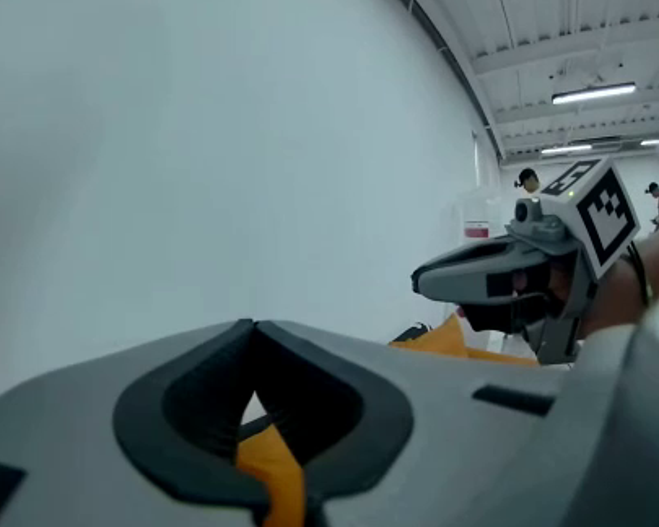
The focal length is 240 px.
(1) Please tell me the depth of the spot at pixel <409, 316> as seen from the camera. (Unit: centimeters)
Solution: ~131 centimeters
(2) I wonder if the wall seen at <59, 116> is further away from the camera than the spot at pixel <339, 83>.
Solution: No
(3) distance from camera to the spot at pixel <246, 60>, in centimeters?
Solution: ~45 centimeters
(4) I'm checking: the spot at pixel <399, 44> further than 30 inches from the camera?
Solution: Yes
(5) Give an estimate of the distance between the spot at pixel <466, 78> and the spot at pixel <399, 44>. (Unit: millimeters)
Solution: ~2036 millimeters
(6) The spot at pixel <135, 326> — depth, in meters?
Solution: ~0.37 meters
